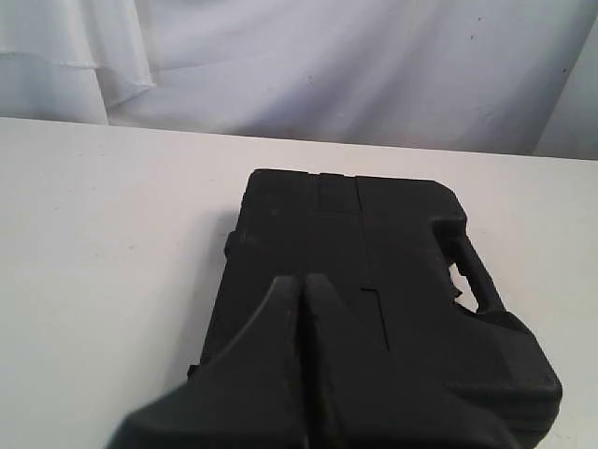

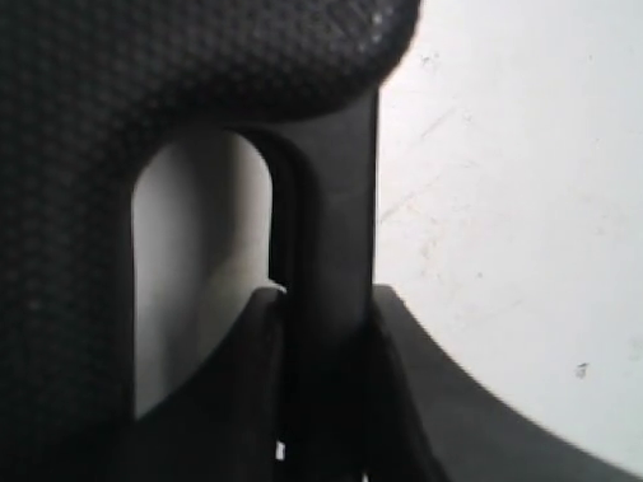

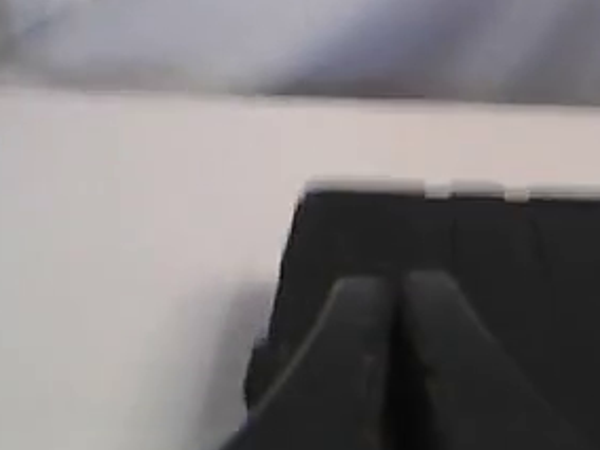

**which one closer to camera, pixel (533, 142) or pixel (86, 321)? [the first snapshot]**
Pixel (86, 321).

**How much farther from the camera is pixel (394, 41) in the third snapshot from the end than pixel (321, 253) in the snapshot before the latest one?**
69.5 centimeters.

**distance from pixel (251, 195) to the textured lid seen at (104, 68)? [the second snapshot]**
About 5.9 centimeters.

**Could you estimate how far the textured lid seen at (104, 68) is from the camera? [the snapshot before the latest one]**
About 6.9 centimeters.

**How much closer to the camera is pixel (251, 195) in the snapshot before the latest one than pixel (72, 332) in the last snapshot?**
37.6 centimeters.

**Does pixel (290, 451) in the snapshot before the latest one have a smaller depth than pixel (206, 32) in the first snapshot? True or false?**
True.

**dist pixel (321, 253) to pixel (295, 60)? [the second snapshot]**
About 3.5 centimeters.

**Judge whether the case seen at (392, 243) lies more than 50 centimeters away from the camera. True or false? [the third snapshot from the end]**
False.

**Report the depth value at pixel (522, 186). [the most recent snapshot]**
About 60.9 centimeters.

